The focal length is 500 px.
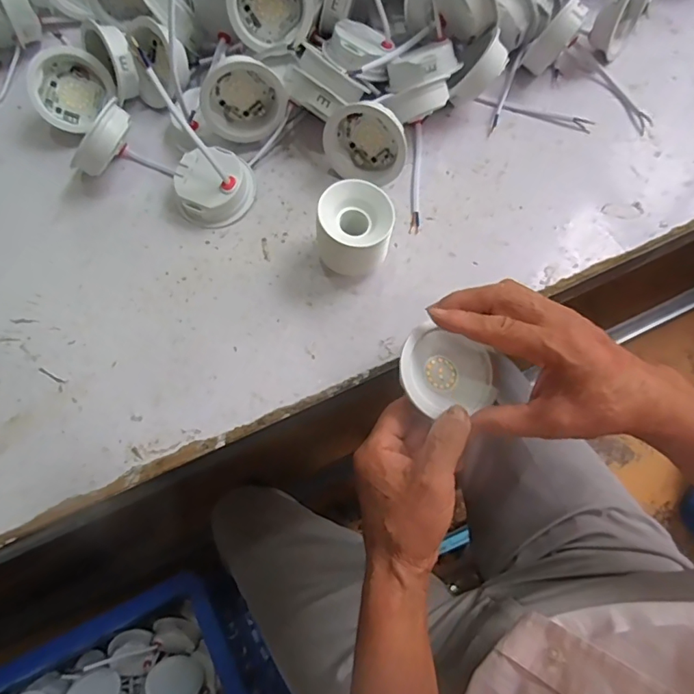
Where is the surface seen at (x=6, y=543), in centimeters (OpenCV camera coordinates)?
(-24.1, 13.9, 35.1)

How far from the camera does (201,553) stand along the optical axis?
0.838 m

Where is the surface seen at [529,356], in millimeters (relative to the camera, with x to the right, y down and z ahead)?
(109, 6, 297)

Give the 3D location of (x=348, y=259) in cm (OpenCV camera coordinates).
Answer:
(0.1, -7.1, 40.2)

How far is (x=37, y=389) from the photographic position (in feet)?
1.272

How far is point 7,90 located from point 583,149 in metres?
0.559

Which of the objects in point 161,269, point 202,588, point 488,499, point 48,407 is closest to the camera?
point 48,407

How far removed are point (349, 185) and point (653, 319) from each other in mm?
946

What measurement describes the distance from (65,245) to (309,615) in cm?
40.7

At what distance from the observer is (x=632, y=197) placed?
43.0cm

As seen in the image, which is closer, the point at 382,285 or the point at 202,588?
the point at 382,285

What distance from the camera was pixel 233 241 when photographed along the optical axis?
43.1 cm

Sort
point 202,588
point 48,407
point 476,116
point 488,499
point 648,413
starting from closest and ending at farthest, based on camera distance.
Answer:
point 648,413 < point 48,407 < point 476,116 < point 488,499 < point 202,588

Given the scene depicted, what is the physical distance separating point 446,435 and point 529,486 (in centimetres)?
25.0

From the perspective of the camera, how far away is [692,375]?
1.148 meters

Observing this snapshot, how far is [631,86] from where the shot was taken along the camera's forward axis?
471 mm

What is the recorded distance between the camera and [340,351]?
0.392 m

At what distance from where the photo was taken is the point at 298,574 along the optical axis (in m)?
0.511

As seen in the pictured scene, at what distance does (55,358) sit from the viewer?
15.62 inches

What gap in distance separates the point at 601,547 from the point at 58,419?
0.471 meters

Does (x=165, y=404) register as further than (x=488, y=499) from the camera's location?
No

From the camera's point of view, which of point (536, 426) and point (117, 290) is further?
point (117, 290)

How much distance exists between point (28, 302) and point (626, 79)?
0.578 m
